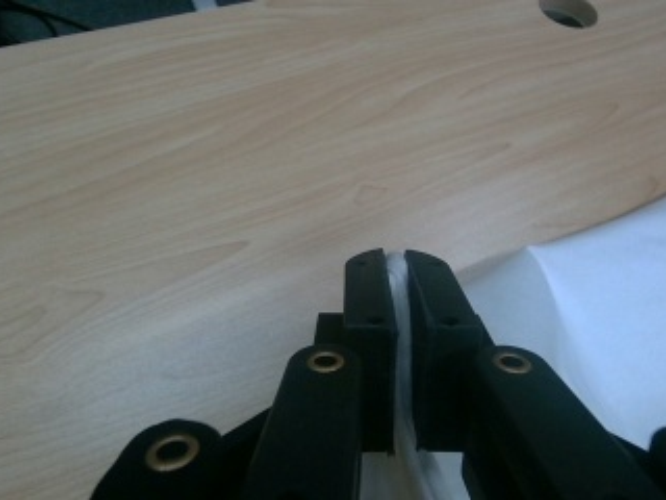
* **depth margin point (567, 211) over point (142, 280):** 4cm.
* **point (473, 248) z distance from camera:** 24cm.
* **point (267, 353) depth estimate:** 21cm.
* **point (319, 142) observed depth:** 27cm.
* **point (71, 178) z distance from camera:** 25cm.
